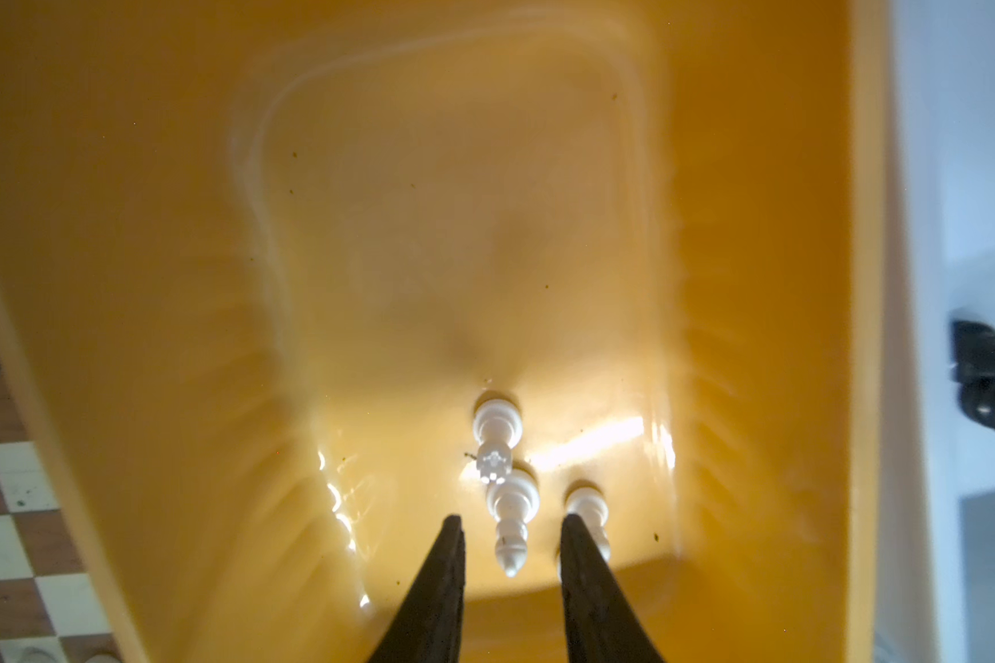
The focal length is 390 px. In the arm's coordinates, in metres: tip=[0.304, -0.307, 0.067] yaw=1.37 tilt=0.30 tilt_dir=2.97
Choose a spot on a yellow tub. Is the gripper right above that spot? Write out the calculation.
Yellow tub: at (127, 280)
Where the gripper would land: (512, 454)
Gap right in the picture ~ -0.093 m
Gap up in the picture ~ 0.059 m
Picture right, in the arm's axes = (cos(yaw), sin(yaw)) = (cos(1.37), sin(1.37)) = (0.199, 0.980)
Picture up, in the arm's axes = (-sin(yaw), cos(yaw)) = (-0.980, 0.199)
Move = gap right * picture right + gap up * picture up = -0.093 * (0.199, 0.980) + 0.059 * (-0.980, 0.199) = (-0.076, -0.079) m
New position = tip + move = (0.304, -0.307) + (-0.076, -0.079) = (0.228, -0.386) m
Distance to move = sqrt((-0.076)**2 + (-0.079)**2) = 0.110 m
Lined up (within 0.02 m)? 0.110 >= 0.02, so no
